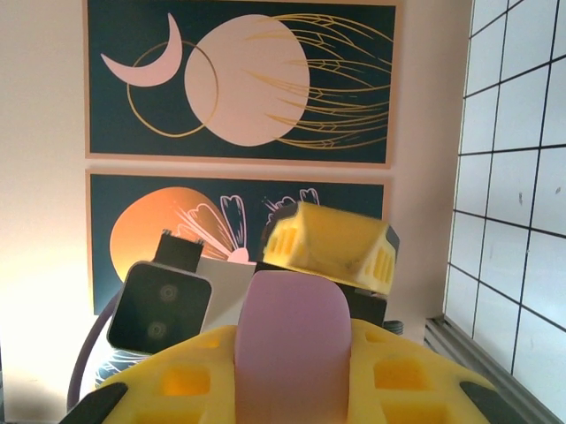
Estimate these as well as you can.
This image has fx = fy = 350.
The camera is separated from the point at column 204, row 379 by 7 centimeters.
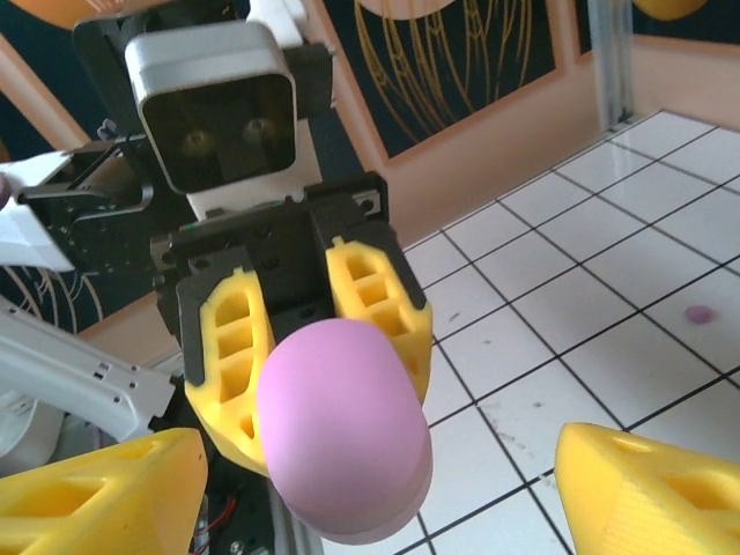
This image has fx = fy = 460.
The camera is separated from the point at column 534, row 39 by 70 centimeters.
